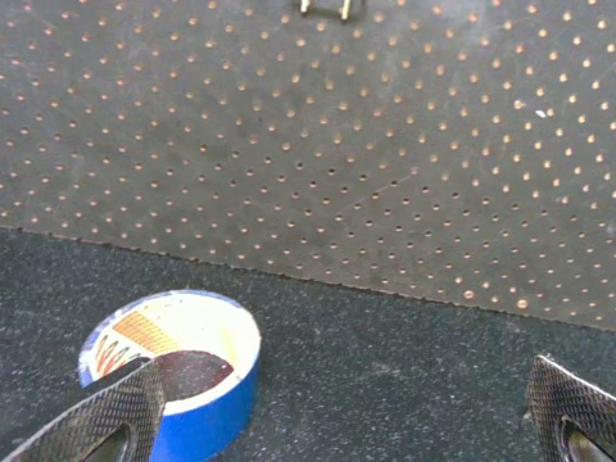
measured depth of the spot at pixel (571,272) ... 34.4cm
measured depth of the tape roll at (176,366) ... 26.8cm
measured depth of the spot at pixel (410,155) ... 32.7cm
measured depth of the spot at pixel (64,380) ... 26.0cm
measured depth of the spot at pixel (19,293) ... 31.9cm
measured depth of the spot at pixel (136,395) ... 8.9cm
